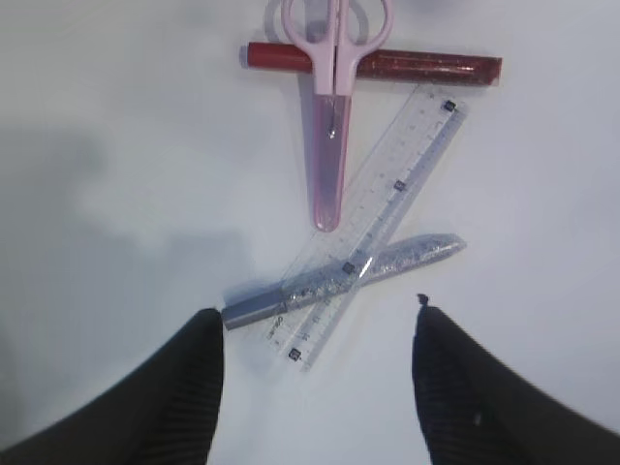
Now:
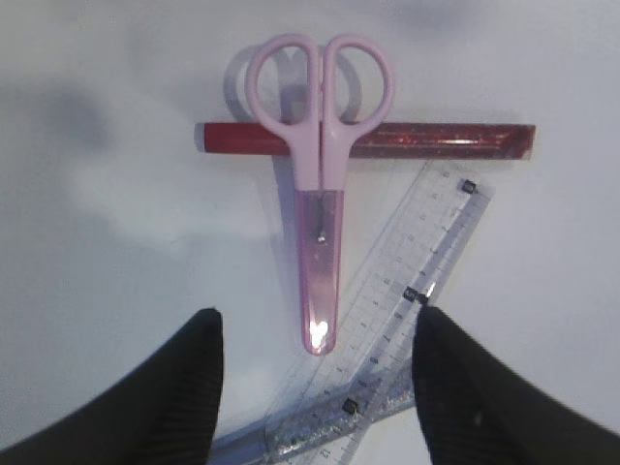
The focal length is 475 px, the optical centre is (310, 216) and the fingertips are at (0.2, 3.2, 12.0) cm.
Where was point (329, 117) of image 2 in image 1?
[343, 36]
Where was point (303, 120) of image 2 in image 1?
[323, 39]
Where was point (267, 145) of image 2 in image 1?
[295, 62]
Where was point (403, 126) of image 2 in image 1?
[399, 52]
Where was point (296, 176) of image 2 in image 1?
[316, 83]
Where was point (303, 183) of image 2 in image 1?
[320, 89]
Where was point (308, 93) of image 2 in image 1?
[328, 22]
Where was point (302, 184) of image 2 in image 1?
[320, 89]
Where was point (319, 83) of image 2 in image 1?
[336, 11]
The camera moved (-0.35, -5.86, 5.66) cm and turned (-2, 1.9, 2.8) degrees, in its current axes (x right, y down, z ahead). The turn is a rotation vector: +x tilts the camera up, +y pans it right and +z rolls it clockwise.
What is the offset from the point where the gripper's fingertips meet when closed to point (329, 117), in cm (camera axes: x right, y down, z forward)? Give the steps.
Same point in image 1: (343, 36)
Lens distortion: small
Without the rotation = (343, 36) rotated by (2, -1.9, -2.8) degrees = (318, 16)
Parallax in y = 16 - 117 = -101 px
Pixels from centre = 16 - 216 = -200 px
Depth = (focal length * move down - pixels from centre * move ahead) / parallax = (475 * (-5.86) - (-200) * 5.66) / (-101) = (-2783.5 - (-1132)) / (-101) = -1651.5 / (-101) = 16.4 cm
Right of the camera = (x - centre x) * depth / focal length = (329 - 310) * 16.4 / 475 = 0.7 cm
Down from the camera = (y - centre y) * depth / focal length = (117 - 216) * 16.4 / 475 = -3.4 cm
Offset = (right, down, depth) - fingertips = (0.7, -3.4, 16.4) - (0.2, 3.2, 12.0) = (0.5, -6.6, 4.4) cm
Between the fingers? no
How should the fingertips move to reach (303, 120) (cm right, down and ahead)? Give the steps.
Same point in image 1: (323, 39)
Lens distortion: small
Without the rotation = (323, 39) rotated by (2, -1.9, -2.8) degrees = (298, 20)
Parallax in y = 20 - 120 = -100 px
Pixels from centre = 20 - 216 = -196 px
Depth = (focal length * move down - pixels from centre * move ahead) / parallax = (475 * (-5.86) - (-196) * 5.66) / (-100) = (-2783.5 - (-1109.36)) / (-100) = -1674.14 / (-100) = 16.7 cm
Right of the camera = (x - centre x) * depth / focal length = (303 - 310) * 16.7 / 475 = -0.2 cm
Down from the camera = (y - centre y) * depth / focal length = (120 - 216) * 16.7 / 475 = -3.4 cm
Offset = (right, down, depth) - fingertips = (-0.2, -3.4, 16.7) - (0.2, 3.2, 12.0) = (-0.4, -6.6, 4.7) cm
Between the fingers? no
